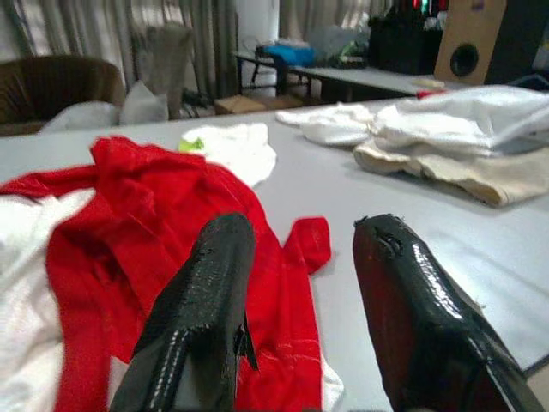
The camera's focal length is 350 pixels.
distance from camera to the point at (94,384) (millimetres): 181
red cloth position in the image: (128,214)
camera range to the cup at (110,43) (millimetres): Not in the image.
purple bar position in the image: Not found.
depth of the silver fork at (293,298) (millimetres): Silver fork not visible.
